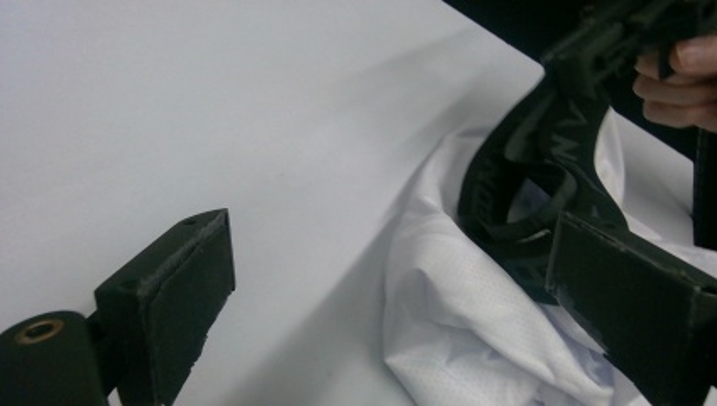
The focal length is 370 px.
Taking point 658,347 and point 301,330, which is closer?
point 658,347

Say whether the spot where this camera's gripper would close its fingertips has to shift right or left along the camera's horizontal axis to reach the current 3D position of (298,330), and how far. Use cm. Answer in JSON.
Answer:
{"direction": "left", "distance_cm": 3.4}

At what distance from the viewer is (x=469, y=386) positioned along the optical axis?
0.147m

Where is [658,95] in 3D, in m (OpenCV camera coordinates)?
(0.205, -0.074, 0.249)

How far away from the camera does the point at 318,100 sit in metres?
0.249

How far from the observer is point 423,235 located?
157 mm

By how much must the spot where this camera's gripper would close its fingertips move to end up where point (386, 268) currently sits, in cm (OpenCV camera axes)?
(0.3, 2.3, 5.8)

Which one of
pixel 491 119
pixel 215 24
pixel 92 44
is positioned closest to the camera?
pixel 92 44

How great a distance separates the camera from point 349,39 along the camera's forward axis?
0.317m

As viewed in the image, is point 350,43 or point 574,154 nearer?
point 574,154

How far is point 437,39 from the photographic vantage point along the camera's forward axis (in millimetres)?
378

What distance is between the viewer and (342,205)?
199 millimetres

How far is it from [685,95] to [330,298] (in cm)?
26.7

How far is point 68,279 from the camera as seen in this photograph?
133 mm

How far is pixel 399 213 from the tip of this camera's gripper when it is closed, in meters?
0.097

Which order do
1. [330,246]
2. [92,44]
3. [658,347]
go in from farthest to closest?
[92,44], [330,246], [658,347]

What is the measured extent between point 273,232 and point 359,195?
5.6 cm

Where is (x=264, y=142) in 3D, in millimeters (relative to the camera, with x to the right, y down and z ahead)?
(-53, -34, 207)

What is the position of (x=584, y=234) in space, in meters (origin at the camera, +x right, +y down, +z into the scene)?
(0.051, 0.007, 0.083)

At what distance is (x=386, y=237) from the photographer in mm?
195

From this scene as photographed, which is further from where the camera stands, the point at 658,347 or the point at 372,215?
the point at 372,215

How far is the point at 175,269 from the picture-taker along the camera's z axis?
7.0 cm

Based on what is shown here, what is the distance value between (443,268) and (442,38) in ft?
1.042

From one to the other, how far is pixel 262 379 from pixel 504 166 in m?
0.168

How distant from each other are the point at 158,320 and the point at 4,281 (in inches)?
4.23

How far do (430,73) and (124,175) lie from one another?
0.256m

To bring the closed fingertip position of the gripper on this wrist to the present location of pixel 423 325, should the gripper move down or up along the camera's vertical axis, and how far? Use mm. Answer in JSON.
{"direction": "down", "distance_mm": 43}
